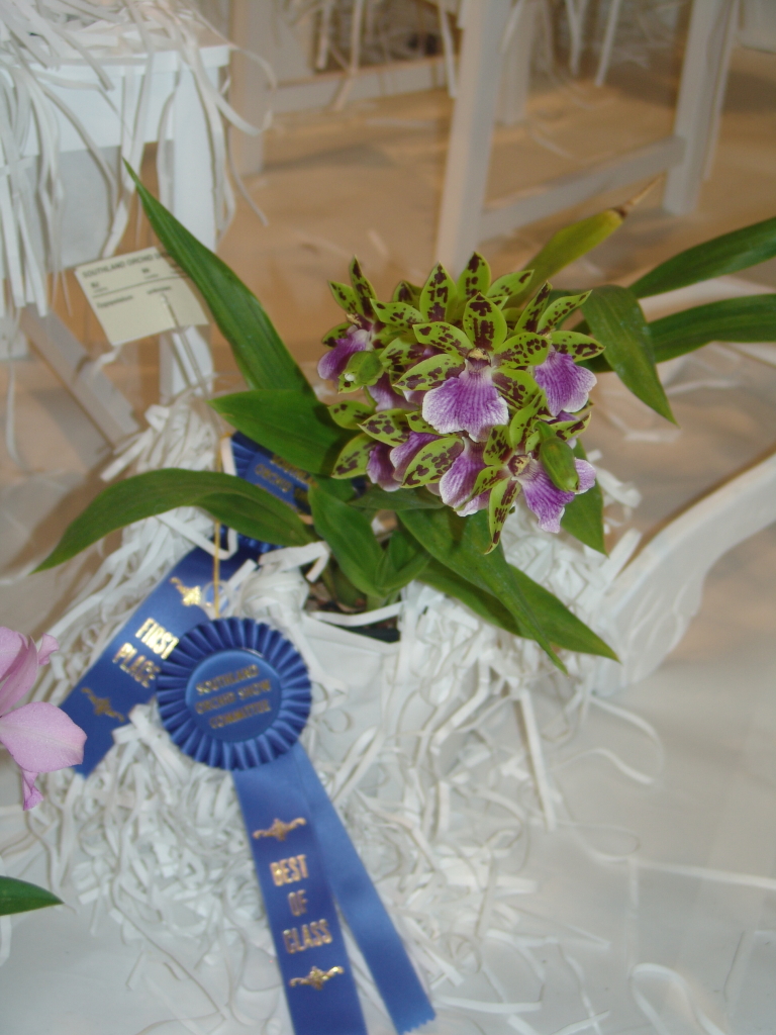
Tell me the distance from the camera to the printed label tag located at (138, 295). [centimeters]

113.4

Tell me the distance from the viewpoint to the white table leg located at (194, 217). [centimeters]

123.8

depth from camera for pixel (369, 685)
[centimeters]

102.2

